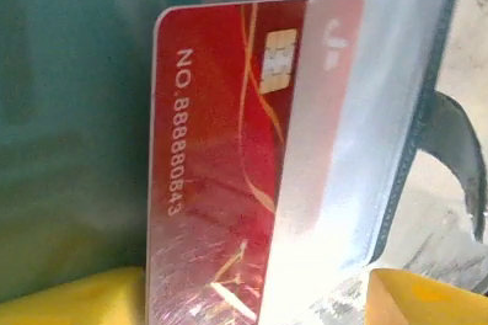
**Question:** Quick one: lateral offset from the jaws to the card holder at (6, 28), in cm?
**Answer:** left: 3.5

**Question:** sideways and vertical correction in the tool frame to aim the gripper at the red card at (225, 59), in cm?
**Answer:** left: 0.5, up: 4.6

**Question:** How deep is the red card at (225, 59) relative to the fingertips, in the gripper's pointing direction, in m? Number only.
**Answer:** 0.005

